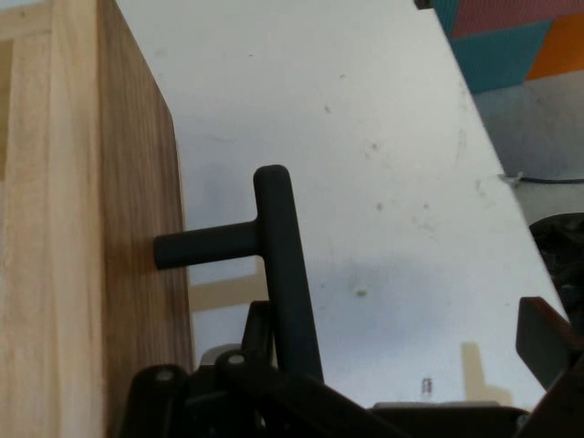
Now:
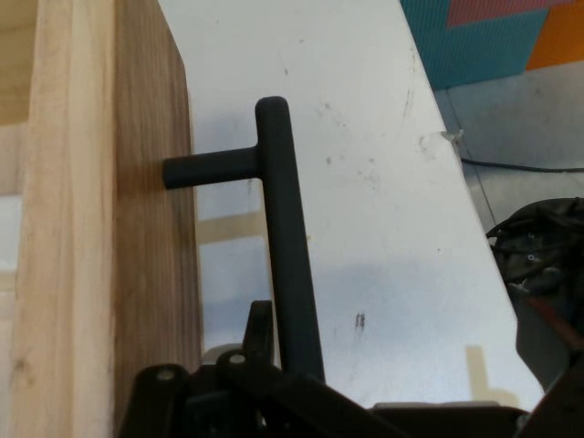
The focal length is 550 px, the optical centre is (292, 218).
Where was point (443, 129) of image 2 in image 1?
[500, 171]
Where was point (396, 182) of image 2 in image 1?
[455, 230]
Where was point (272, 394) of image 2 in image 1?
on the gripper
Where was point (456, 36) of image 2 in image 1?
[460, 47]
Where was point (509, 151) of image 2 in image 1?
[513, 163]
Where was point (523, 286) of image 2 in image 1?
hidden
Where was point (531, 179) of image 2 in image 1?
[536, 190]
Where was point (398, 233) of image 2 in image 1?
[461, 287]
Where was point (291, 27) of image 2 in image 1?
[329, 61]
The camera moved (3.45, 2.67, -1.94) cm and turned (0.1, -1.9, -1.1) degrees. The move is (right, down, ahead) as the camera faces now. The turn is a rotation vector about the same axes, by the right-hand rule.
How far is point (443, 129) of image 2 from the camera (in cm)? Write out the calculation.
In image 1: (500, 171)
Lens distortion: small
Without the rotation = (500, 171) rotated by (-0.1, 1.9, 1.1) degrees = (522, 176)
Disparity in x = 522 - 443 = 79 px
Pixels from centre = 522 - 292 = 230 px
Depth = (focal length · move right - pixels from centre · move ahead) / disparity = (550 · 3.45 - 230 · (-1.94)) / 79 = (1897.5 - (-446.2)) / 79 = 2343.7 / 79 = 29.7 cm
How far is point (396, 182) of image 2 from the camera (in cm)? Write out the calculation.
In image 1: (455, 230)
Lens distortion: small
Without the rotation = (455, 230) rotated by (-0.1, 1.9, 1.1) degrees = (475, 234)
Disparity in x = 475 - 396 = 79 px
Pixels from centre = 475 - 292 = 183 px
Depth = (focal length · move right - pixels from centre · move ahead) / disparity = (550 · 3.45 - 183 · (-1.94)) / 79 = (1897.5 - (-355.02)) / 79 = 2252.52 / 79 = 28.5 cm
